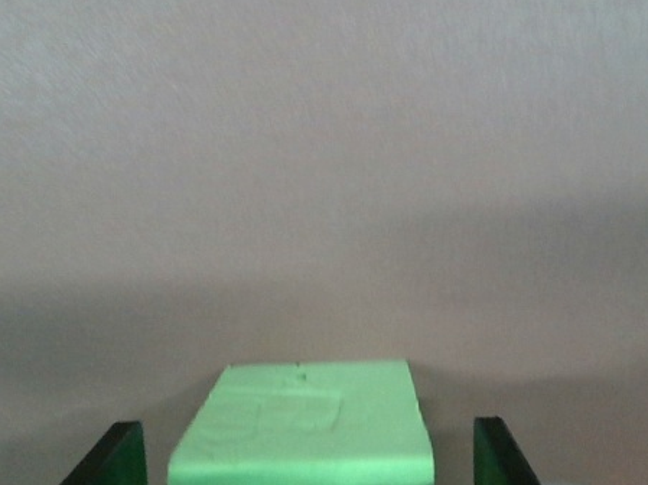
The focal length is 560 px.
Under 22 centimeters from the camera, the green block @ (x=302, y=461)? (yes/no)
Yes.
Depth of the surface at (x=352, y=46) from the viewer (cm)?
Roughly 17.0 centimeters.
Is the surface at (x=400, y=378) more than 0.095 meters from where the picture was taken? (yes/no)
Yes.
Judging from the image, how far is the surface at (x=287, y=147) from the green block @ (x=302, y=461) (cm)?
My estimate is 9.3 centimeters.
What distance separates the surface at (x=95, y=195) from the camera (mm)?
181 millimeters from the camera.
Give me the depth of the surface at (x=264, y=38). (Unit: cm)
The depth is 17.1 centimeters.
